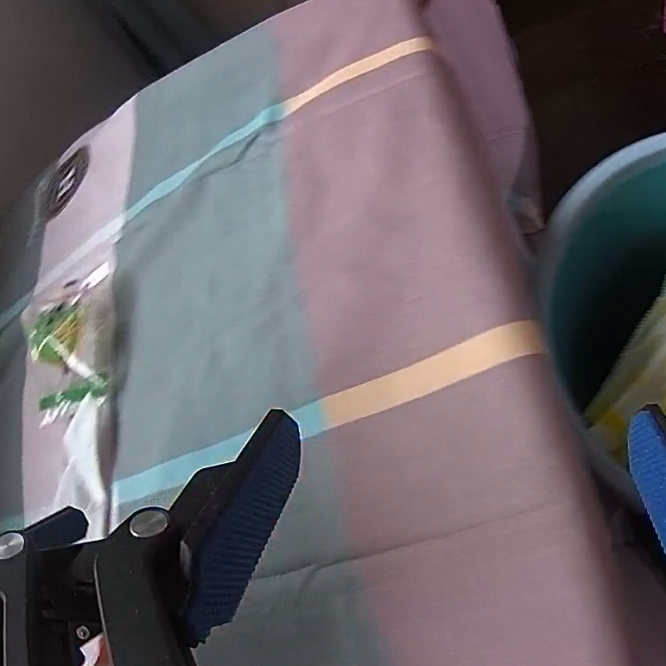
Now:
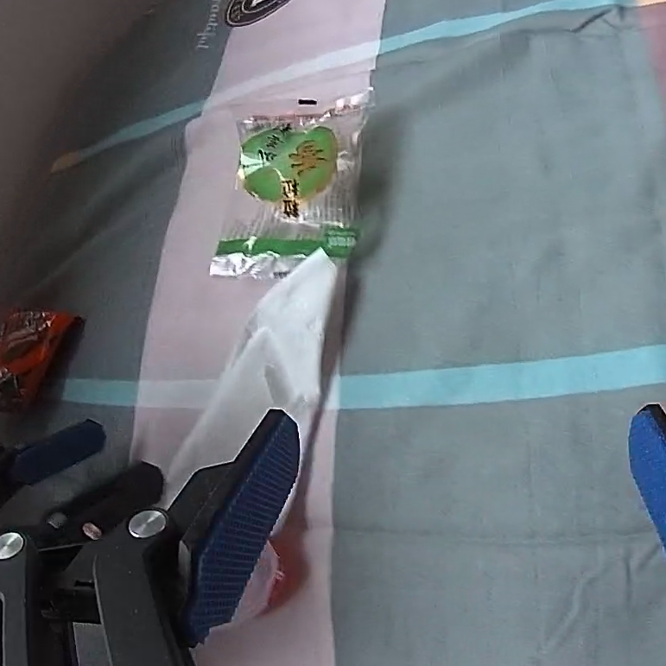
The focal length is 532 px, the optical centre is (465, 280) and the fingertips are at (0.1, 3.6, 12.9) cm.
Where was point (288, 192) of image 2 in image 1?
[64, 356]
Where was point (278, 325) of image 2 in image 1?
[77, 453]
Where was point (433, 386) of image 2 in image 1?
[159, 477]
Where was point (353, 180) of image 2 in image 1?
[109, 334]
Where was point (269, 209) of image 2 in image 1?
[56, 371]
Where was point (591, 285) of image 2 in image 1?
[237, 379]
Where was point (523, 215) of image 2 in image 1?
[198, 335]
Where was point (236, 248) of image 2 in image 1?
[51, 402]
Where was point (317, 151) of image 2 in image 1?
[76, 322]
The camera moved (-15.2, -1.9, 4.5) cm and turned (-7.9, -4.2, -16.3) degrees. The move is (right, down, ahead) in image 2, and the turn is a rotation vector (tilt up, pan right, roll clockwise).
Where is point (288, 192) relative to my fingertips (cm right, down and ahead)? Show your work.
In image 1: (64, 356)
Lens distortion: too large to triangulate
Depth ≈ 23.3 cm
Right of the camera ≈ -8.1 cm
Down from the camera ≈ -4.1 cm
From the fingertips = (right, down, depth) − fingertips = (-8.1, -4.1, 23.3) − (0.1, 3.6, 12.9) = (-8.2, -7.7, 10.4) cm
Is that point where the fingertips would close? no
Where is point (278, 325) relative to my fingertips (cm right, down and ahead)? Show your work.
In image 1: (77, 453)
Lens distortion: too large to triangulate
Depth ≈ 23.1 cm
Right of the camera ≈ -8.5 cm
Down from the camera ≈ 2.0 cm
From the fingertips = (right, down, depth) − fingertips = (-8.5, 2.0, 23.1) − (0.1, 3.6, 12.9) = (-8.6, -1.6, 10.2) cm
Is that point where the fingertips would close? no
